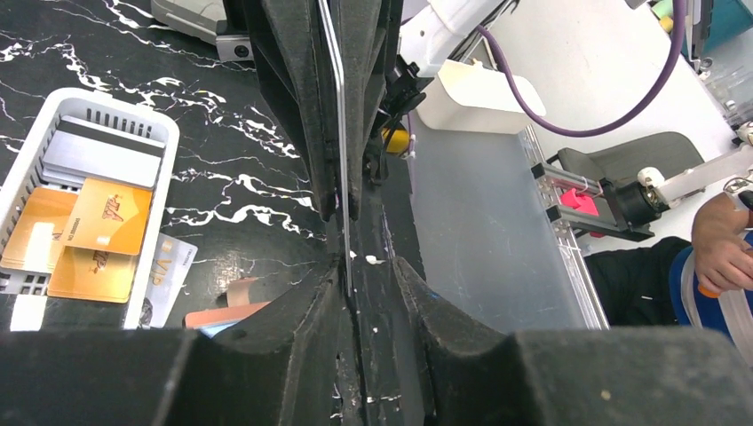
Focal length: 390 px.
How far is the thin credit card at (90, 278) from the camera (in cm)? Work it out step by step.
True size ≈ 4.1 cm
Edges: (88, 299), (95, 250)
Size in the image = √((95 − 88)² + (299 − 250)²) = 49 px
Distance = focal length × true size ÷ size in the image = 390 × 4.1 ÷ 49 = 32.6 cm
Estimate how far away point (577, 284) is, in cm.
76.5
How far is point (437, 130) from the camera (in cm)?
71.8
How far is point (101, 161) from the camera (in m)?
0.351
